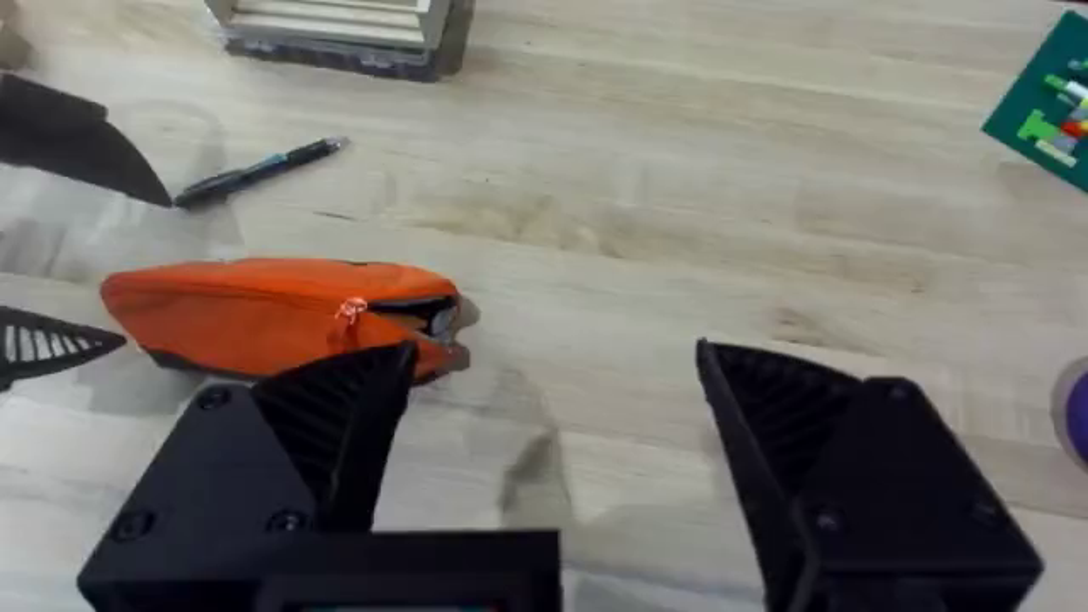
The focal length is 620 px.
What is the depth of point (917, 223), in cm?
49.0
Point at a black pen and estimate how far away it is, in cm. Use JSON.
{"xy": [232, 181], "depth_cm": 50.2}
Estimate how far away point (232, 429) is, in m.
0.13
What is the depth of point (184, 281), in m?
0.38
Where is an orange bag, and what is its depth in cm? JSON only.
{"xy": [247, 317], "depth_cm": 39.1}
